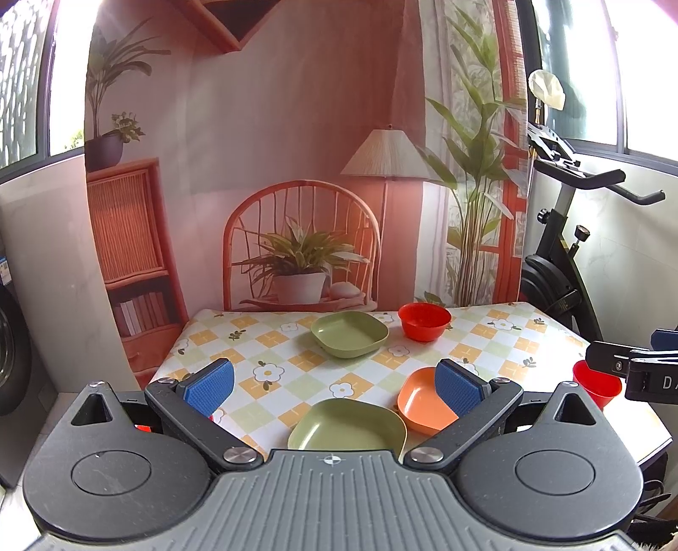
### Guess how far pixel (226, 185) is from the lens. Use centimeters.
68.0 centimeters

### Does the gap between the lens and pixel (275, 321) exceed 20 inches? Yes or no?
yes

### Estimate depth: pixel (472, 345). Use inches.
24.7 inches

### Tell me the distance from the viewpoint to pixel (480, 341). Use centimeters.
63.4 centimeters

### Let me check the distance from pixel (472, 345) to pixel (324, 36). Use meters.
0.786 meters

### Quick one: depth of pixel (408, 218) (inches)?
32.1 inches

